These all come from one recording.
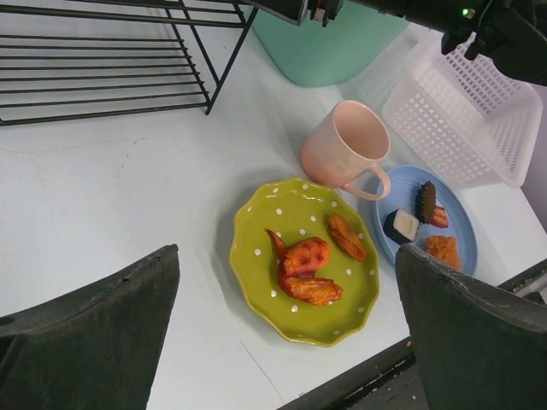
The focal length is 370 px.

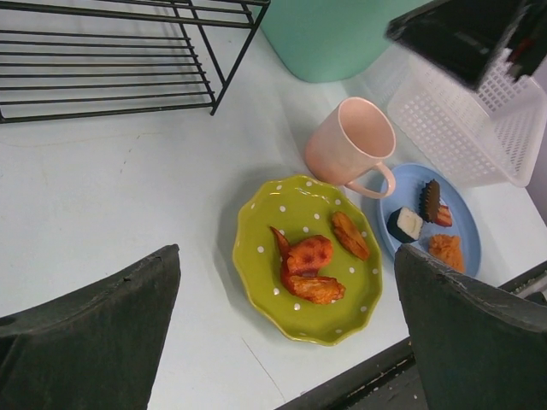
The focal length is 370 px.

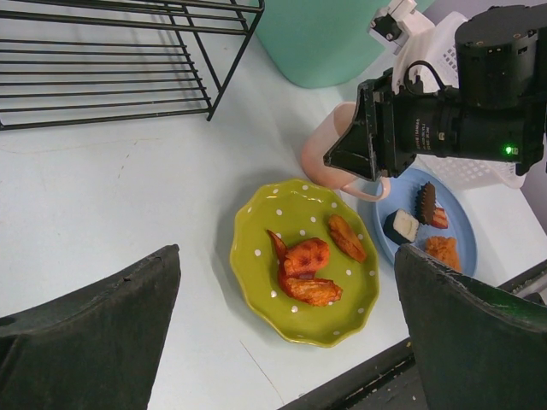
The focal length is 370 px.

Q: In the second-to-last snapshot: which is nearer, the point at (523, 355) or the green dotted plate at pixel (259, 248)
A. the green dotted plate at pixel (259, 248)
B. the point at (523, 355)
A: B.
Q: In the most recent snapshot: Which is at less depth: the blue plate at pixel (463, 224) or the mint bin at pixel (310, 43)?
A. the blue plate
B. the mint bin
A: B.
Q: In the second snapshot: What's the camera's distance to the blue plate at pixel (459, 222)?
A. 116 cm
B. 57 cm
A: B.
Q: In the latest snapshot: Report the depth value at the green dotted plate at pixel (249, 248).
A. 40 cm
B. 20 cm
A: A.
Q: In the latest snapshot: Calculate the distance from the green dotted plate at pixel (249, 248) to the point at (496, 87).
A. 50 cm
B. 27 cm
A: B.
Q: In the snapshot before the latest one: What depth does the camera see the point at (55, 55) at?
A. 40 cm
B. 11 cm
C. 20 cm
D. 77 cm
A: A.
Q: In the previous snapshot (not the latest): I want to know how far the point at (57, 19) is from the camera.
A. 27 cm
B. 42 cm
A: B.
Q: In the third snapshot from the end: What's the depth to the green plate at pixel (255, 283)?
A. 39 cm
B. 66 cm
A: A.
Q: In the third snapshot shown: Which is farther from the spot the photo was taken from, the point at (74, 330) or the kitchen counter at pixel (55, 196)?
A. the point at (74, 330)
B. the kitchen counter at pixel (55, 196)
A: B.
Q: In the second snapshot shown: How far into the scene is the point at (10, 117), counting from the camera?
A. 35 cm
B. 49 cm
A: A.
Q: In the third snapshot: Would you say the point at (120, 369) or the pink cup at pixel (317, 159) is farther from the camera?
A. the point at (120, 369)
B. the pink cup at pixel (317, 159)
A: B.
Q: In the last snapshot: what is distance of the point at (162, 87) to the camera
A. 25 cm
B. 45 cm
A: B.
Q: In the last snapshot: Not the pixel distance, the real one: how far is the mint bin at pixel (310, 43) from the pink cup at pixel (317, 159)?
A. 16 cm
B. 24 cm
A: A.
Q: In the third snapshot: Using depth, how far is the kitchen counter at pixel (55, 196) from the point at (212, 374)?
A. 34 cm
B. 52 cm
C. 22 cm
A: C.
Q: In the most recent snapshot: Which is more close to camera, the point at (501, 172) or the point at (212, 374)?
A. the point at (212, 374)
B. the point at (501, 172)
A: A.
